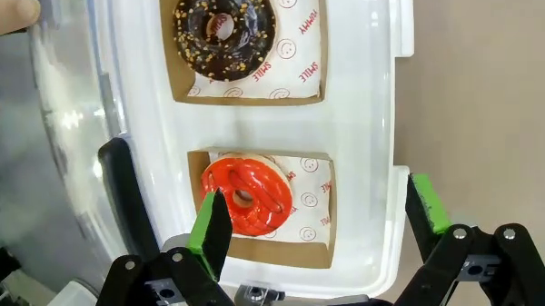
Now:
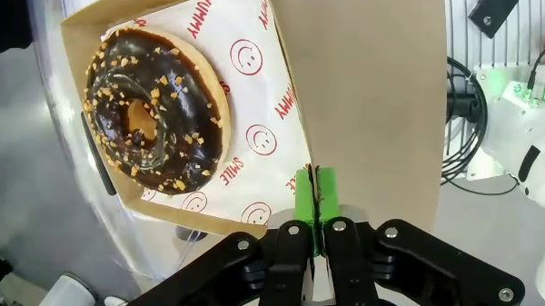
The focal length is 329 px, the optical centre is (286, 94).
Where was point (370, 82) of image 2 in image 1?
[533, 109]
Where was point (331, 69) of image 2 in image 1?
[492, 88]
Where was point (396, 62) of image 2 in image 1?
out of view
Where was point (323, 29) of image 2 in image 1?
[489, 30]
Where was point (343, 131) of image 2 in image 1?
[490, 174]
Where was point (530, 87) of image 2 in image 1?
out of view
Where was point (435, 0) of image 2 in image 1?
out of view
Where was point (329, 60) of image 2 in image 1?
[491, 75]
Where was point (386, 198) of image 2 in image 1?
hidden
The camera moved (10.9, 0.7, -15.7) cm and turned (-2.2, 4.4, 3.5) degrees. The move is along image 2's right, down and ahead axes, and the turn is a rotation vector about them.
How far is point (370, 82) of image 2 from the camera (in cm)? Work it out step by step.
Same point in image 1: (533, 109)
Lens distortion: too large to triangulate
Depth ≈ 43.2 cm
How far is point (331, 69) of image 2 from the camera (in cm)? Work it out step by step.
Same point in image 1: (492, 88)
Lens distortion: too large to triangulate
Depth ≈ 43.3 cm
